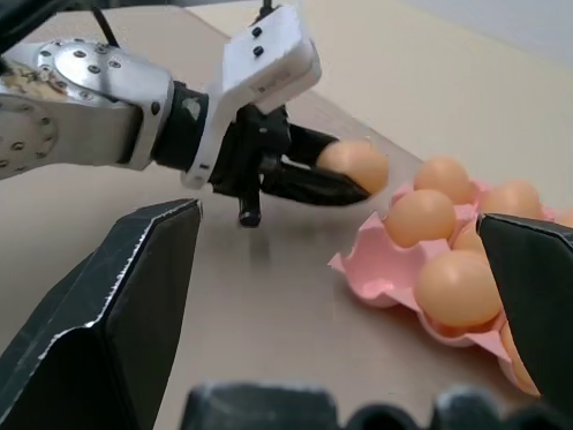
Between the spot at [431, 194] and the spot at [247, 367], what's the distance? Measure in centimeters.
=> 14.9
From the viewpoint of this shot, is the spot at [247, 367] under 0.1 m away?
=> No.
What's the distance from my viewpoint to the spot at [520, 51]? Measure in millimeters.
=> 648
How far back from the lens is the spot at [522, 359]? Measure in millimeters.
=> 86
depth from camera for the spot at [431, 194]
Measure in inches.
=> 11.0
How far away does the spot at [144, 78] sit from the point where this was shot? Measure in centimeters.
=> 24.8
